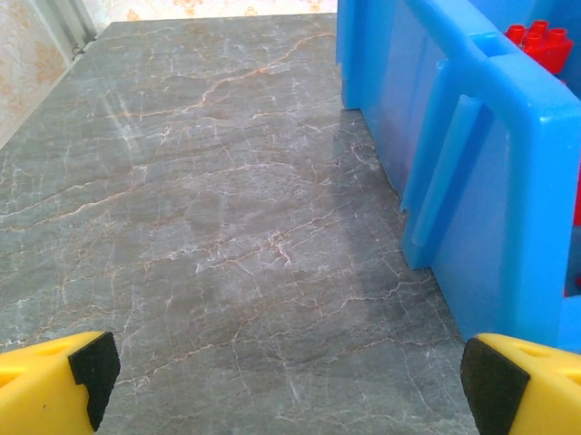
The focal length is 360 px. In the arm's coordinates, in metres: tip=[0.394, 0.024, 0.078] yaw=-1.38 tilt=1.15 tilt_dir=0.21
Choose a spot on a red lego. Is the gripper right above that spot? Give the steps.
Red lego: pixel (549, 45)
Spot straight below the gripper: (298, 408)
Gap right in the image ≈ 0.162 m
Gap up in the image ≈ 0.193 m
Image right, in the arm's axes = (cos(yaw), sin(yaw)) = (cos(-1.38), sin(-1.38)) = (0.190, -0.982)
Image up, in the arm's axes = (-sin(yaw), cos(yaw)) = (0.982, 0.190)
Move = gap right × image right + gap up × image up = 0.162 × (0.190, -0.982) + 0.193 × (0.982, 0.190) = (0.220, -0.122) m
New position = tip + move = (0.394, 0.024) + (0.220, -0.122) = (0.614, -0.098) m
Distance to move = √(0.220² + (-0.122)²) = 0.252 m
Lined up (within 0.02 m)? 0.252 ≥ 0.02, so no
